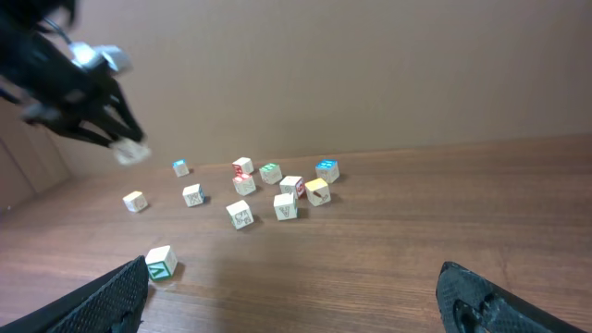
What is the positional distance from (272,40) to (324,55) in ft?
0.342

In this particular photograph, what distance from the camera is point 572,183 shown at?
0.383 m

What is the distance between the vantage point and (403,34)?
502 millimetres

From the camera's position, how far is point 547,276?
27.6 centimetres

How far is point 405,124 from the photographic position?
57.1 centimetres

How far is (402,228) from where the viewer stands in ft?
1.242

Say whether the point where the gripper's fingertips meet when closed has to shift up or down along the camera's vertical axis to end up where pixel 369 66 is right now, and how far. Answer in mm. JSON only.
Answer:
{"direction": "up", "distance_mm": 215}

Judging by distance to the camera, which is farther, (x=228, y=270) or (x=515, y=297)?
(x=228, y=270)

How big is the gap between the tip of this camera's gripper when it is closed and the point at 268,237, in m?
0.341

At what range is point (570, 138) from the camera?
482 millimetres

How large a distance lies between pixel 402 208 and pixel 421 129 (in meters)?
0.217

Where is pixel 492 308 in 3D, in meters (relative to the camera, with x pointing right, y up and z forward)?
(0.047, -0.033, 0.070)

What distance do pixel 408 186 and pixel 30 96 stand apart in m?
0.491

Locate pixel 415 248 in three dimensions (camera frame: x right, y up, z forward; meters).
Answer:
(0.141, -0.096, 0.345)

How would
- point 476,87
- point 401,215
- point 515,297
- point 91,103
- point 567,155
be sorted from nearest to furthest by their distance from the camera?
point 515,297, point 91,103, point 401,215, point 567,155, point 476,87

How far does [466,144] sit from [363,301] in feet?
1.271

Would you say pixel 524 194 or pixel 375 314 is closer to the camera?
pixel 375 314

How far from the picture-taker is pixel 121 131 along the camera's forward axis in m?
0.362

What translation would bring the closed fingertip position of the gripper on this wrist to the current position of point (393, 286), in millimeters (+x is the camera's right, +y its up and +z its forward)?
(103, -88, 210)

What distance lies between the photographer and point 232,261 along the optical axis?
0.396 m

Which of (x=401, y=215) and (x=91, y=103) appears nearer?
(x=91, y=103)

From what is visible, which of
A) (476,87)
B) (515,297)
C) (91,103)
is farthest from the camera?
(476,87)

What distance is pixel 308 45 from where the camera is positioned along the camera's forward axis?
0.556 meters

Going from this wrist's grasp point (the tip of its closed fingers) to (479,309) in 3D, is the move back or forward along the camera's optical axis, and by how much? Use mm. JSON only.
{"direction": "back", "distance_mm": 21}

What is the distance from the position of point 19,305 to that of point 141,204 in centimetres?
23.5

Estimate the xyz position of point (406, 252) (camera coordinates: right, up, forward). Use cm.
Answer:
(13.0, -9.9, 34.4)
